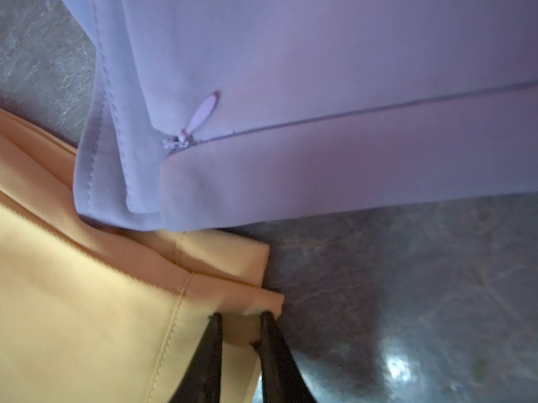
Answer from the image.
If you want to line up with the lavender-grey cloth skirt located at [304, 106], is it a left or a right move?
Right
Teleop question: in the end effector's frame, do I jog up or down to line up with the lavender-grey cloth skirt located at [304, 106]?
Up
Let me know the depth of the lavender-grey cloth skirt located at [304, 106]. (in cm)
Approx. 7.4 centimetres
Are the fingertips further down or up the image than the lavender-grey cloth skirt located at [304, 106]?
Down
